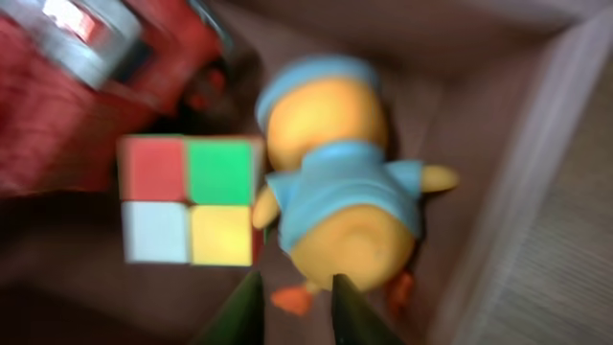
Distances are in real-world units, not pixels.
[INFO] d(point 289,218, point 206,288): 97 mm.
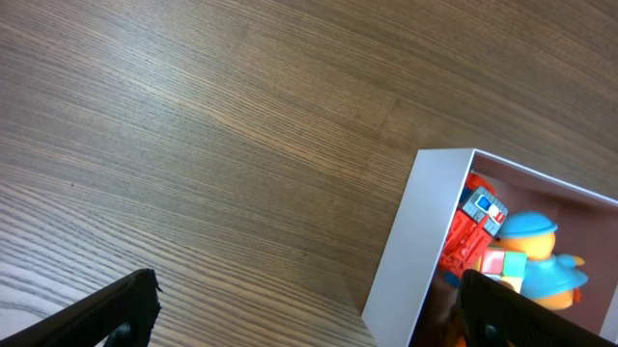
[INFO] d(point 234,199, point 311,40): 175 mm.
